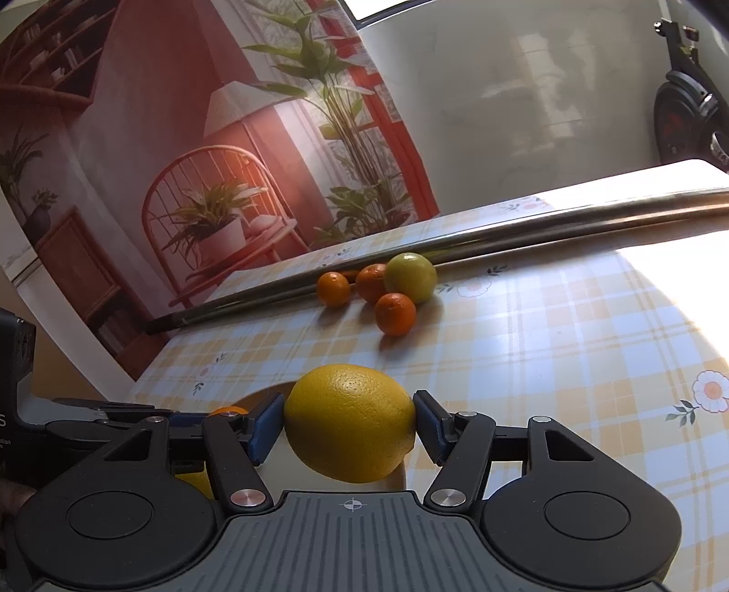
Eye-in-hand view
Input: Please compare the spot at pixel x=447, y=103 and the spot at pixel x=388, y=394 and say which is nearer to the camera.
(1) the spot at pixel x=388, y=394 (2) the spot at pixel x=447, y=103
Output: 1
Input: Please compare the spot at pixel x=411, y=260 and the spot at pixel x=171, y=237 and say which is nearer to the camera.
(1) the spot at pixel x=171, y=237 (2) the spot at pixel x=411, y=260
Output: 2
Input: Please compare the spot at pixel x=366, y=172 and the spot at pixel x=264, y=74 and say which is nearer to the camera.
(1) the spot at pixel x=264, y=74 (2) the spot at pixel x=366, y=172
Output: 1
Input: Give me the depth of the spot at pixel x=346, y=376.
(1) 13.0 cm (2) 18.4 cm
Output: 1
